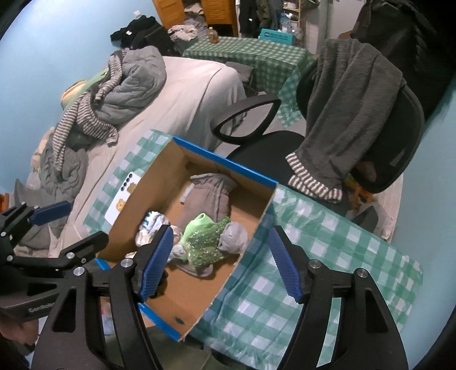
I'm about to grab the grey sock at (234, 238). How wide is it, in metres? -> About 0.047 m.
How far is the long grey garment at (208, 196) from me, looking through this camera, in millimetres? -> 335 mm, roughly.
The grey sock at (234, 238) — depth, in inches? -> About 11.1 in from the camera.
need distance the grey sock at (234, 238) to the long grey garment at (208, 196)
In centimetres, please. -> approx 9.6 cm
